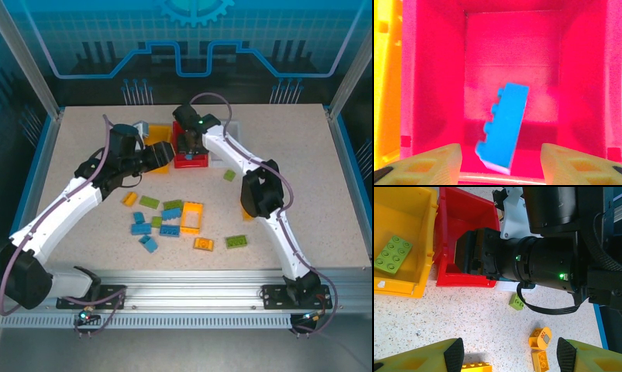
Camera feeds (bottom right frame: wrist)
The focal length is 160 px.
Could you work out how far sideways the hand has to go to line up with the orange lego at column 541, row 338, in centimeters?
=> right by 7.5
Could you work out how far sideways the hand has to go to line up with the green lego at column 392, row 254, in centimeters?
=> left by 19.2
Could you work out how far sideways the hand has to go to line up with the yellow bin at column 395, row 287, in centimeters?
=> left by 17.0
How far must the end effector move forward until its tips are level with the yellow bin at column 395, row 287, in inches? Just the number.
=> 5.6
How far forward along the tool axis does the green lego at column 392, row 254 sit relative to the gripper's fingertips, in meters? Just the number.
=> 0.186
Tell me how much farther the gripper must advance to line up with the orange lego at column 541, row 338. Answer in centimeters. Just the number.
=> 23.6
